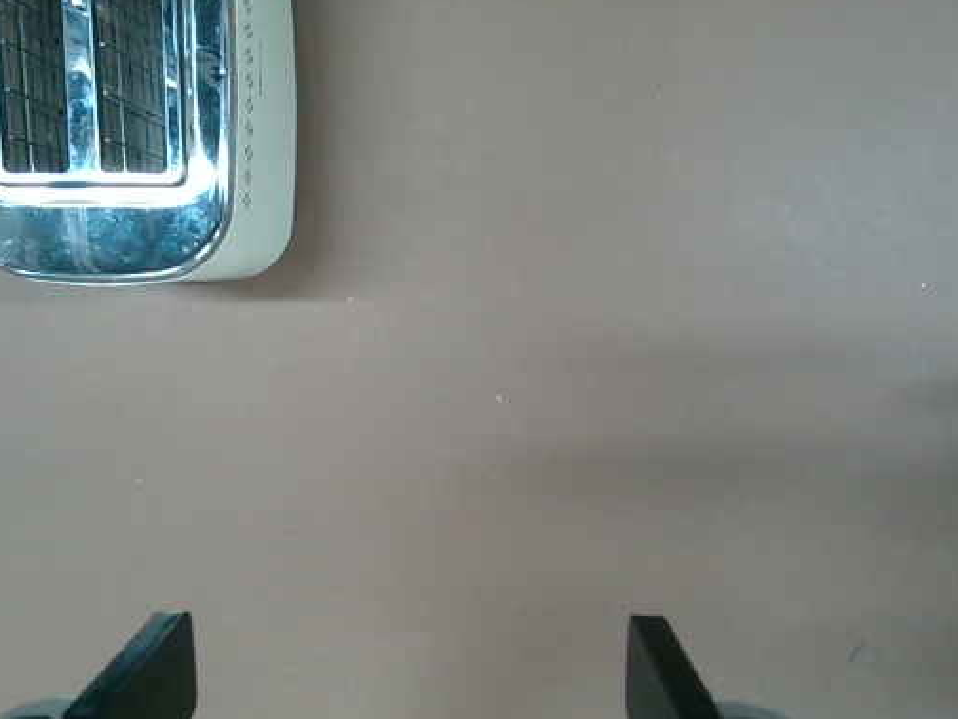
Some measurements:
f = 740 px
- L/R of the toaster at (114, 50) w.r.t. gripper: left
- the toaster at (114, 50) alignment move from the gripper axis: left by 179 millimetres, up by 223 millimetres
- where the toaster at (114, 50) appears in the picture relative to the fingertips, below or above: above
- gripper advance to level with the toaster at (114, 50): 260 millimetres
